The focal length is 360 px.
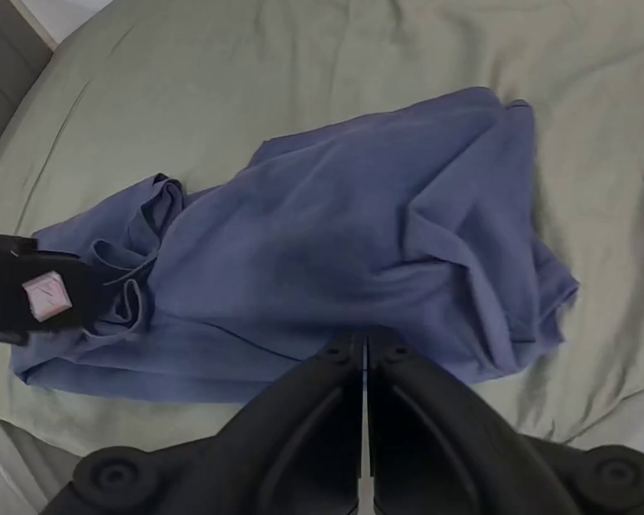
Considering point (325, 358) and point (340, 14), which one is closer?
point (325, 358)

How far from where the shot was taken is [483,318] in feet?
0.447

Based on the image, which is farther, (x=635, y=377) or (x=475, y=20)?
(x=475, y=20)

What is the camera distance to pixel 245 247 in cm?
20.8

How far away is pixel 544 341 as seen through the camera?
5.59 inches

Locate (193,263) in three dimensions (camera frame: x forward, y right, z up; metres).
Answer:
(0.226, -0.084, -0.006)

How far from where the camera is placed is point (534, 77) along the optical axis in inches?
7.85

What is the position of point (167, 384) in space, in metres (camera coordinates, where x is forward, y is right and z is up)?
(0.209, -0.098, -0.084)

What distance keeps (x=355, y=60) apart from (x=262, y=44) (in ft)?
0.414

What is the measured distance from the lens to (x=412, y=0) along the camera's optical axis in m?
0.273

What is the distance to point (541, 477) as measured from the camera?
0.047 meters

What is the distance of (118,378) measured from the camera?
0.733 feet

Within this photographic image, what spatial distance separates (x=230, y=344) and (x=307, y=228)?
8.3 cm

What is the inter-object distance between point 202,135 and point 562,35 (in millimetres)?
330

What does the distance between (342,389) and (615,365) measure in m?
0.148

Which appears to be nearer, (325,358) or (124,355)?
(325,358)

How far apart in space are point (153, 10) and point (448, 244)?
2.450 feet

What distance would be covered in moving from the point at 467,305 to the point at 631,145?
159 mm

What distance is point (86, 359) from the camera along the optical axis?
9.22 inches

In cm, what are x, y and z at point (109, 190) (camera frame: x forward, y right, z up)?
(32.9, -22.3, 5.9)

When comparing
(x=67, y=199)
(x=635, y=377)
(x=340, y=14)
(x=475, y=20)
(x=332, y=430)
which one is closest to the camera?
(x=332, y=430)

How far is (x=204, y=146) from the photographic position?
294 millimetres

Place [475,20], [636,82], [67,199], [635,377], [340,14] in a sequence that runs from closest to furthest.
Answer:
[635,377], [636,82], [475,20], [340,14], [67,199]
